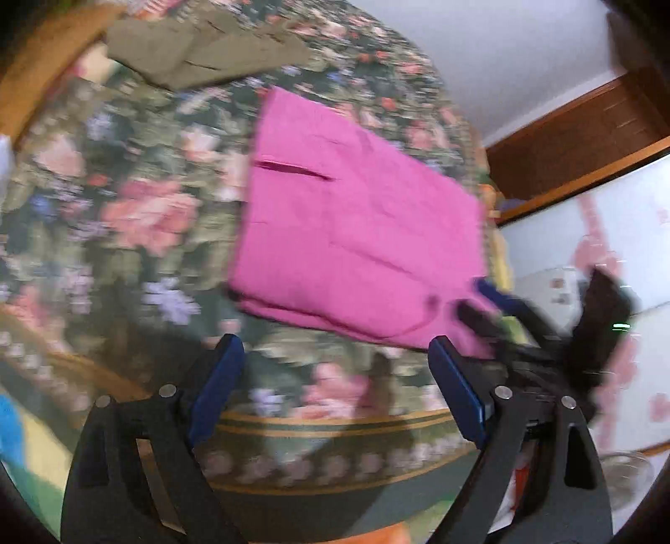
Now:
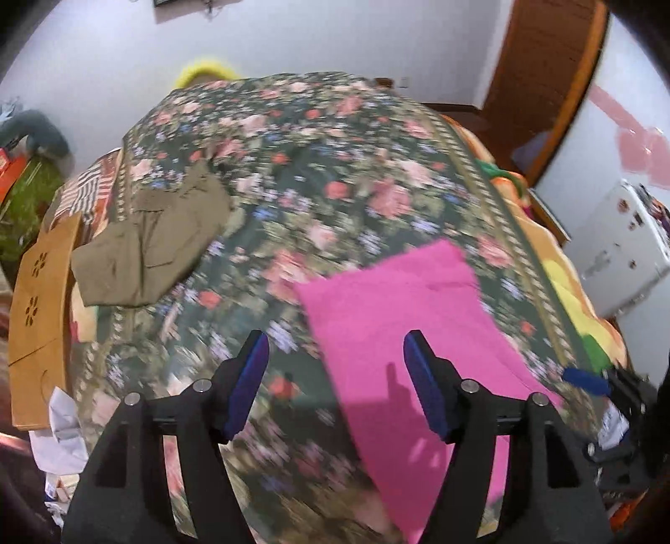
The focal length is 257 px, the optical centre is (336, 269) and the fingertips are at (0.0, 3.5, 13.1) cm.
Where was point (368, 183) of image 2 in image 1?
[412, 116]
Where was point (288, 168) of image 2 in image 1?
[365, 67]
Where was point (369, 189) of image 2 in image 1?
[412, 119]
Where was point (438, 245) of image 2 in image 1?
[456, 187]
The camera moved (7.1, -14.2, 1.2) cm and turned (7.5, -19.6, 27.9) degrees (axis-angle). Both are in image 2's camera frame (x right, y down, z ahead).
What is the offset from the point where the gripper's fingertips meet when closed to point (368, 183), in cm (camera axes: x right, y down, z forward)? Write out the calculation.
Same point in image 1: (412, 116)
Lens distortion: too large to triangulate
Depth ≈ 31.3 cm
Right of the camera ≈ 4.1 cm
Down from the camera ≈ -11.0 cm
From the fingertips = (right, down, depth) - fingertips = (4.1, -11.0, 31.3) - (0.0, 3.5, 13.1) = (4.1, -14.5, 18.2) cm
Between the fingers? no
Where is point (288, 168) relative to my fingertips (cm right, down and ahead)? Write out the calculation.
Same point in image 1: (365, 67)
Lens distortion: too large to triangulate
Depth ≈ 31.2 cm
Right of the camera ≈ -6.2 cm
Down from the camera ≈ -13.1 cm
From the fingertips = (right, down, depth) - fingertips = (-6.2, -13.1, 31.2) - (0.0, 3.5, 13.1) = (-6.2, -16.6, 18.1) cm
Between the fingers? no
